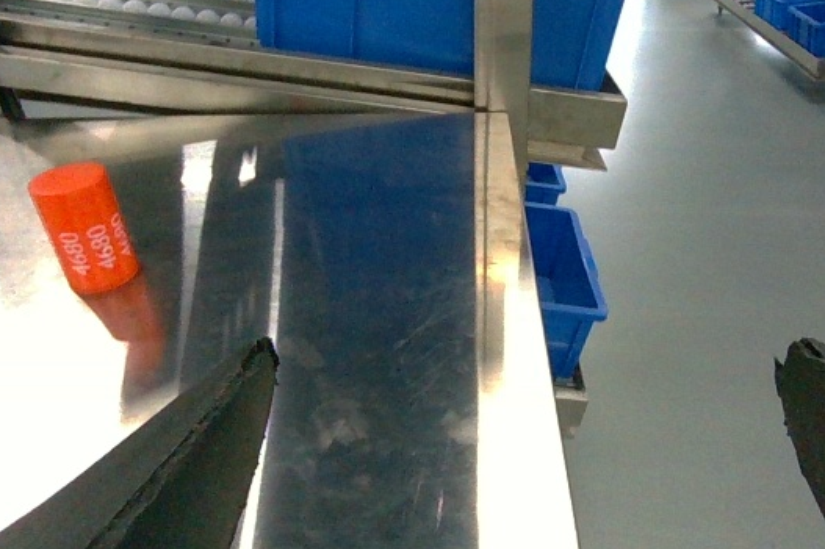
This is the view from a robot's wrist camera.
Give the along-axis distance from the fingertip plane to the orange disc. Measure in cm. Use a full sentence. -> The axial distance from the jaws to the orange disc is 28.1 cm.
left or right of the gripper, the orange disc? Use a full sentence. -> The orange disc lies to the gripper's left.
